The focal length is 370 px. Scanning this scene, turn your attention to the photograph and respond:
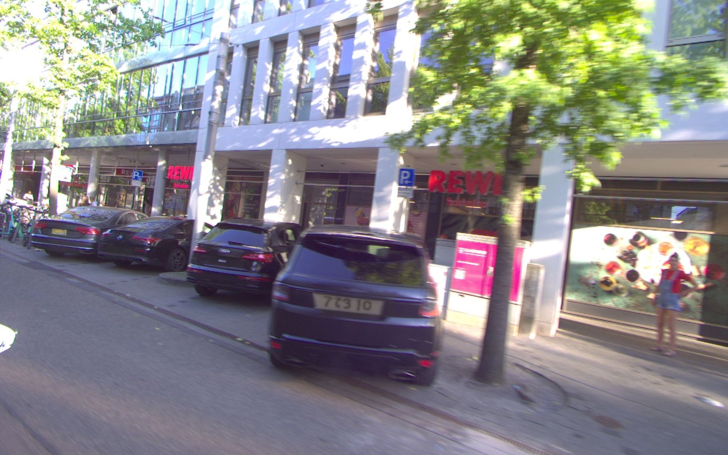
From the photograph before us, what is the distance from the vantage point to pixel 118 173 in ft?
66.7

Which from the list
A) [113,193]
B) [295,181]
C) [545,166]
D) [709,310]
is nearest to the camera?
[545,166]

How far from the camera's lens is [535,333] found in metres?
7.42

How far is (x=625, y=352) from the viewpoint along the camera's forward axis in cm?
703

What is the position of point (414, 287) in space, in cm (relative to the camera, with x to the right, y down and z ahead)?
(47, 46, 361)

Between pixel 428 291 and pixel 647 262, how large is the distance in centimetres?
907

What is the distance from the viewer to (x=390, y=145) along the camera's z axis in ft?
17.2

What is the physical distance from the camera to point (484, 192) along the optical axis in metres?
8.90

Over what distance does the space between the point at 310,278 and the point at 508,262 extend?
2589 millimetres

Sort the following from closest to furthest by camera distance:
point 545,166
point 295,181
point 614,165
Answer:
point 614,165, point 545,166, point 295,181

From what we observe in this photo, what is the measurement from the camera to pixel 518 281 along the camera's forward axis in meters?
7.11

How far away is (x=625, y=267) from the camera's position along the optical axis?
10.00 metres

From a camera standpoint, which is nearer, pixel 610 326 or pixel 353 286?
pixel 353 286

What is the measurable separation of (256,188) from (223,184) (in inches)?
120

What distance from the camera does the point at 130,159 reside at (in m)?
20.1

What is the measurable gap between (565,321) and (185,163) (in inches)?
705

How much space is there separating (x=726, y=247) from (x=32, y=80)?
1935cm

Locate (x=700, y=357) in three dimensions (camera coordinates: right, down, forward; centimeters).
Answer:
(638, 220, 712)

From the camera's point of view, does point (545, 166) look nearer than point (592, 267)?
Yes

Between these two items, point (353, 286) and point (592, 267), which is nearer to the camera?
point (353, 286)

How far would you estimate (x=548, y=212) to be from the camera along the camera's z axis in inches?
303

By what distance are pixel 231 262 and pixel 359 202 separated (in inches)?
351

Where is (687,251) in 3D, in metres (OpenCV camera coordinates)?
(8.03, 0.34, 9.33)
